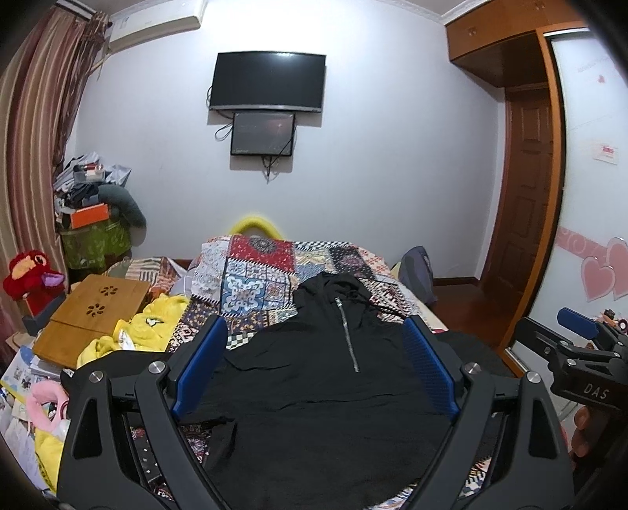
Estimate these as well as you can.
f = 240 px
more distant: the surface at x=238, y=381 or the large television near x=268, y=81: the large television near x=268, y=81
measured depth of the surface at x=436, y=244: 1848 mm
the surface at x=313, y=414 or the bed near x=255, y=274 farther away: the bed near x=255, y=274
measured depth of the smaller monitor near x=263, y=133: 1321 mm
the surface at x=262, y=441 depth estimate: 253 mm
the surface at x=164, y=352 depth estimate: 412 mm
